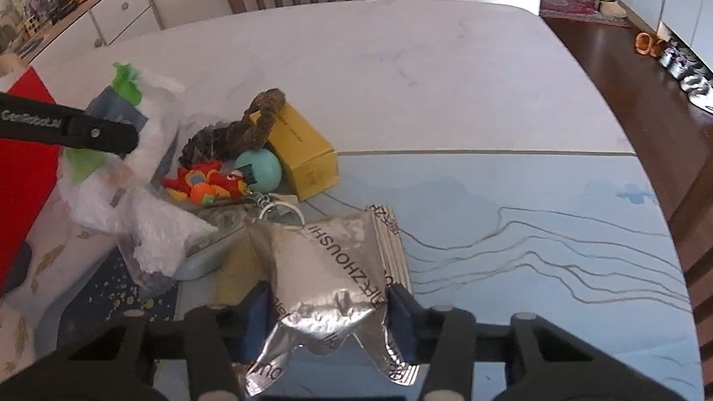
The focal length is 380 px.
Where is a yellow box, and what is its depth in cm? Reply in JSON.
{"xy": [307, 158], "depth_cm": 22.9}
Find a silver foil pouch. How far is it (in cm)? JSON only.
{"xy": [324, 267], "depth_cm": 14.0}
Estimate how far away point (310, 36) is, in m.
0.398
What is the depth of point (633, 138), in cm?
120.5
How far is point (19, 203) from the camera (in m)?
0.272
